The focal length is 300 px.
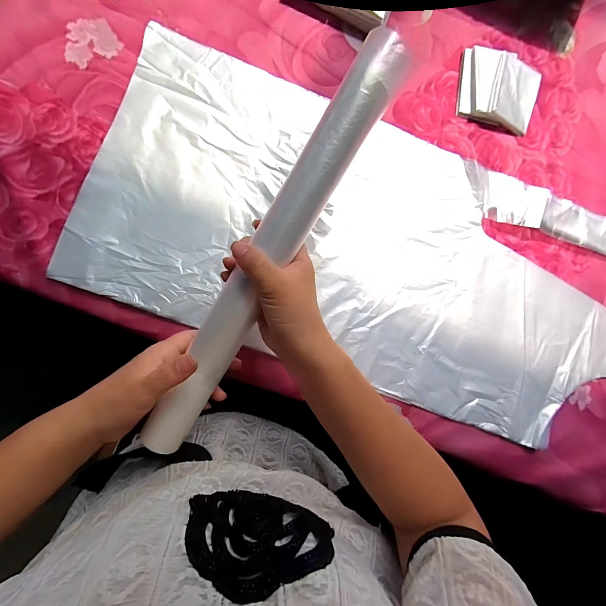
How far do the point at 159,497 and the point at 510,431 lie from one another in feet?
1.25

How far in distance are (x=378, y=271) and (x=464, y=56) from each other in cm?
29.2

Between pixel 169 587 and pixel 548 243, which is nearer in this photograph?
pixel 169 587

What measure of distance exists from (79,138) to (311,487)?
442 millimetres

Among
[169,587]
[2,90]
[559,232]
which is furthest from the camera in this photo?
[559,232]

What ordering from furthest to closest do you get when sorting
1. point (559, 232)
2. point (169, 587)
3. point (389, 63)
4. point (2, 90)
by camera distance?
point (559, 232) > point (2, 90) > point (389, 63) > point (169, 587)

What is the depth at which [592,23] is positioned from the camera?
1.329 ft

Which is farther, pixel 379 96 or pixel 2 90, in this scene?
pixel 2 90

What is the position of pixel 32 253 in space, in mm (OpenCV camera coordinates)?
(-289, -53, 326)

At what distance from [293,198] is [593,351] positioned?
0.42 m

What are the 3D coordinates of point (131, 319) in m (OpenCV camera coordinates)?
(-0.191, 0.018, 0.339)

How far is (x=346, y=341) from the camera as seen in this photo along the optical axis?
0.36 m

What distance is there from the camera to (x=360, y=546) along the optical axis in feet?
0.88

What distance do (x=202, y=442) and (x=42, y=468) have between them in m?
0.15

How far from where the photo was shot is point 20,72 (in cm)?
32.7

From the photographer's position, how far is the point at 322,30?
37.0 cm

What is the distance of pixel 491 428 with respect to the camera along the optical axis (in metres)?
0.37

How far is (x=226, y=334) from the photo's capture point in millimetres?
260

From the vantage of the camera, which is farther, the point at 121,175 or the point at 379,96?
the point at 121,175

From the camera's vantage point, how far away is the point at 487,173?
0.38m

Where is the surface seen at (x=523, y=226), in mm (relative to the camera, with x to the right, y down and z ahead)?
(272, -95, 376)

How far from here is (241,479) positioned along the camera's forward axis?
26.7 cm

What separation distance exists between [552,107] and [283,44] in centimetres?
35.2
